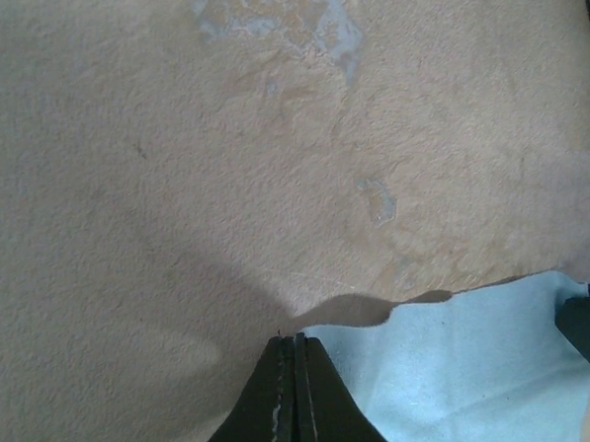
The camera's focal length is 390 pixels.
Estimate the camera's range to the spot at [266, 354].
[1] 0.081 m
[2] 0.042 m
1
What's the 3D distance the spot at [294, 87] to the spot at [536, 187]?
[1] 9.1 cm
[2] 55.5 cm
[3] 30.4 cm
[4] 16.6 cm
1
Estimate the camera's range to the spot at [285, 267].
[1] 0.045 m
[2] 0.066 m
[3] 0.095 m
3
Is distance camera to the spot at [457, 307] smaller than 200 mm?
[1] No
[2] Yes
2
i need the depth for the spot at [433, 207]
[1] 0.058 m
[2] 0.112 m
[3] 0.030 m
2
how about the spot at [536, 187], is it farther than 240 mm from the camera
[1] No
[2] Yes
1
